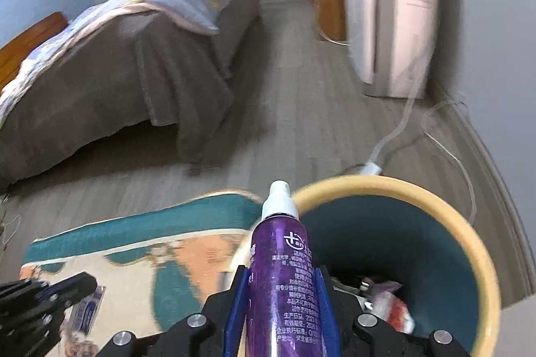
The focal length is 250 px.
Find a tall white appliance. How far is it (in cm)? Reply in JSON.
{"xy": [381, 32], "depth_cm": 57.1}
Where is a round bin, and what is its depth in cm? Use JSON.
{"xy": [367, 225], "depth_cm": 28.6}
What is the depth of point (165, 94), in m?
0.54
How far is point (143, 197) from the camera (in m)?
0.66
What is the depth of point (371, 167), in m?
0.51
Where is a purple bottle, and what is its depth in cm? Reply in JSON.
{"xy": [284, 354], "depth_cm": 7.9}
